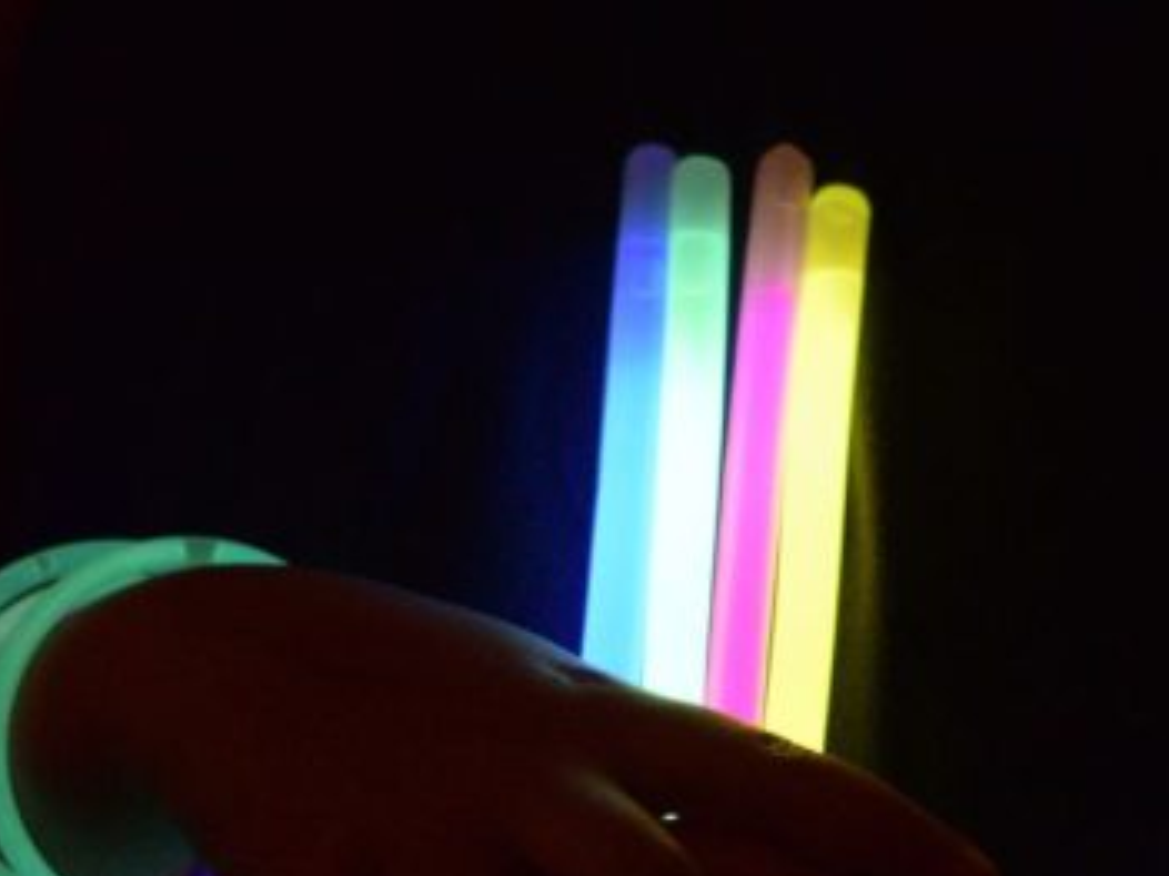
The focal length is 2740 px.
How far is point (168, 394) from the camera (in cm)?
46.1
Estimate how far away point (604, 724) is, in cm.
34.1
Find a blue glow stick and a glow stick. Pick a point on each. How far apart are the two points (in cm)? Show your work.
Blue glow stick: at (691, 434), depth ≈ 41.0 cm
Glow stick: at (757, 431), depth ≈ 41.3 cm
Gap in the image plane ≈ 1.0 cm
Depth gap = 41.3 - 41.0 = 0.3 cm
Distance = √(gap in the image plane² + depth gap²) = √(1.0² + 0.3²) = 1.0 cm
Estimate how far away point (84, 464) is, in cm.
46.3
